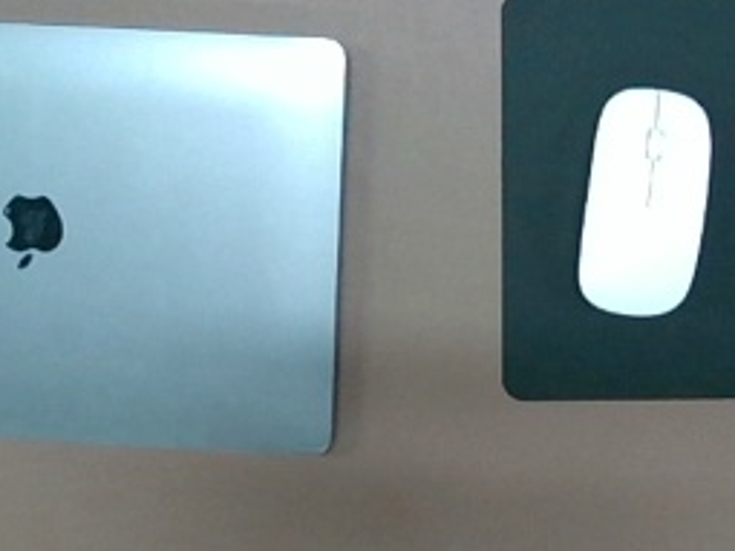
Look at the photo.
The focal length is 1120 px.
Q1. If the laptop were nudged slightly rightward in the image, would it get farther sideways from the mouse? Format: JSON
A1. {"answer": "no"}

Q2. Suppose a sheet of paper hides the photo's left half. Would most of the mouse be hidden? Format: JSON
A2. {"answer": "no"}

Q3. Which would need a smaller patch of clear table to be put down, the mouse or the laptop? Format: JSON
A3. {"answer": "the mouse"}

Q4. Holding which one near the lens would still let the robot see more of the scene, the mouse or the laptop? Format: JSON
A4. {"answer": "the mouse"}

